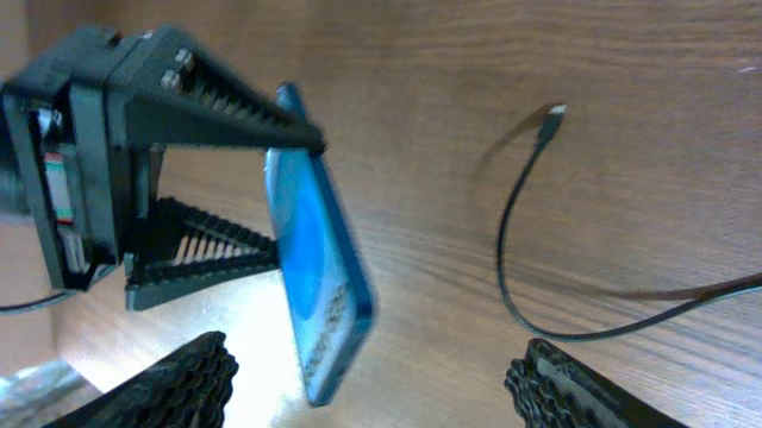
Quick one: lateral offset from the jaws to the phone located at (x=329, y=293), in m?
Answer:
0.018 m to the left.
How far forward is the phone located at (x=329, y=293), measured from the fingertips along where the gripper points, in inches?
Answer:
I'd say 1.8 in.
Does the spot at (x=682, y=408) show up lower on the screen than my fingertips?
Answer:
Yes.
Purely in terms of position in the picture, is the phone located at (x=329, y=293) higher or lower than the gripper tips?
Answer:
In the picture, the phone located at (x=329, y=293) appears higher than the gripper tips.
